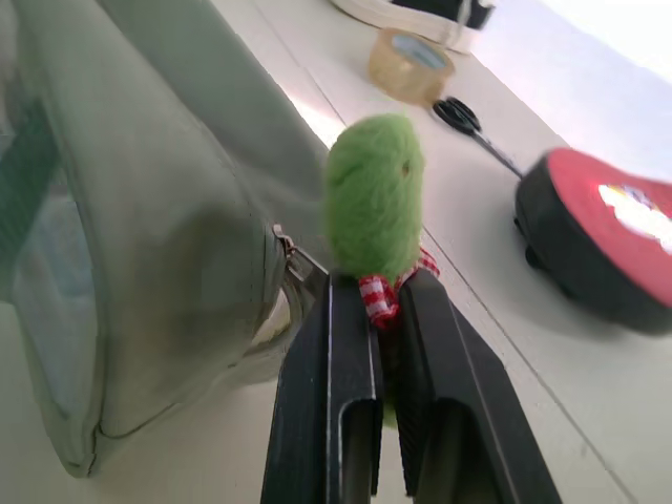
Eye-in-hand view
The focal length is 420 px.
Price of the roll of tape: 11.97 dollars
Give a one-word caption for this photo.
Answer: Gripping
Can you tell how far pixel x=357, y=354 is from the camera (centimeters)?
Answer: Roughly 6.3cm from the viewpoint.
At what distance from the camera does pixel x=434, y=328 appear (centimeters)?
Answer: The camera is 6.6cm from pixel x=434, y=328.
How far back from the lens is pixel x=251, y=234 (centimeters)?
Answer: 10.0cm, roughly.
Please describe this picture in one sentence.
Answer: A black gripper holds a fuzzy green plush with a red and white checked band above a pale surface, with a grey-green pouch on the left and a roll of tape, scissors, a shoe and a round red and black object nearby.
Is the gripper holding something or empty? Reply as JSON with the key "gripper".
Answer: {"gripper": "holding something"}
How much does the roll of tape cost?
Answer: The roll of tape costs 11.97 dollars.
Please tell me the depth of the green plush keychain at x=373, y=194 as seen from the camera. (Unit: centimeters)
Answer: 7.2cm from the camera.
